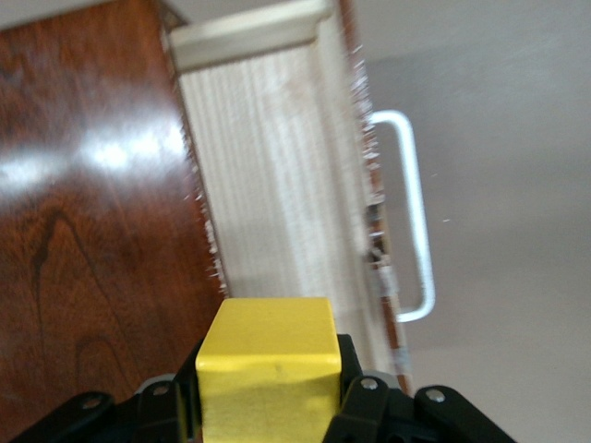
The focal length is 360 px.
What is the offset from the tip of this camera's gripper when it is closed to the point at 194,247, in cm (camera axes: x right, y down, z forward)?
(-5.6, -4.4, 6.6)

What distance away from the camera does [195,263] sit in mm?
232

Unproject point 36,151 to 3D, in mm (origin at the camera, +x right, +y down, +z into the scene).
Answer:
(-167, -45, 226)

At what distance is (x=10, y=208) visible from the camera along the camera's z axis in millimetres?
235

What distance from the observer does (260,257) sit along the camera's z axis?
0.319m

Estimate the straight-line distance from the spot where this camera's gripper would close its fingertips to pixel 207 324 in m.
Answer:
0.093

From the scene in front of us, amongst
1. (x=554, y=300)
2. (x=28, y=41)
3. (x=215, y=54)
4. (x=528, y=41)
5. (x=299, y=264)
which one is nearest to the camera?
(x=28, y=41)

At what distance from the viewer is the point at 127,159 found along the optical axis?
8.76 inches

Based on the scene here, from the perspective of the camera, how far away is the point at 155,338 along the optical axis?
24.7 centimetres

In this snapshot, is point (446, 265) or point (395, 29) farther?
point (446, 265)

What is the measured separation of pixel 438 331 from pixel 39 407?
0.410 m

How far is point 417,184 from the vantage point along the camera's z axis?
412mm

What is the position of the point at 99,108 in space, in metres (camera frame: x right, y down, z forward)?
(-0.122, -0.070, 0.218)

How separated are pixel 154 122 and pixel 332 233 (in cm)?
16.5

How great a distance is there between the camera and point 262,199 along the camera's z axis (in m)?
0.309

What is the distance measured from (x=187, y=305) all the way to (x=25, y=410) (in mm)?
161

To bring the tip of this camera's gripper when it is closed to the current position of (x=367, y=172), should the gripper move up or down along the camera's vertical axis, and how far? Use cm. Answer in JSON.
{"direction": "up", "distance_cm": 9.3}

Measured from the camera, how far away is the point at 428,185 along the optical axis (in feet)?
1.352

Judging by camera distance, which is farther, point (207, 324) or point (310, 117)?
point (310, 117)

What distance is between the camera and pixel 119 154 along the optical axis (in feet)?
0.729

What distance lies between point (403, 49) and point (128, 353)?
39.1cm

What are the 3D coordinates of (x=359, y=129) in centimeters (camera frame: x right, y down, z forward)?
(3.9, -5.9, 22.6)

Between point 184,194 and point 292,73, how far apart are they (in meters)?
0.136

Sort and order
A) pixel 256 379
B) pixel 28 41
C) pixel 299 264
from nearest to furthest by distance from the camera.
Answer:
pixel 256 379 → pixel 28 41 → pixel 299 264

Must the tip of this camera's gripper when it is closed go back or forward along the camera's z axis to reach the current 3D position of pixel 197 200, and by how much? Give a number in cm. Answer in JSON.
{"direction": "forward", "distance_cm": 6.0}

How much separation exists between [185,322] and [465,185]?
0.335m

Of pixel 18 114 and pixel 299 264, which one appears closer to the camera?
pixel 18 114
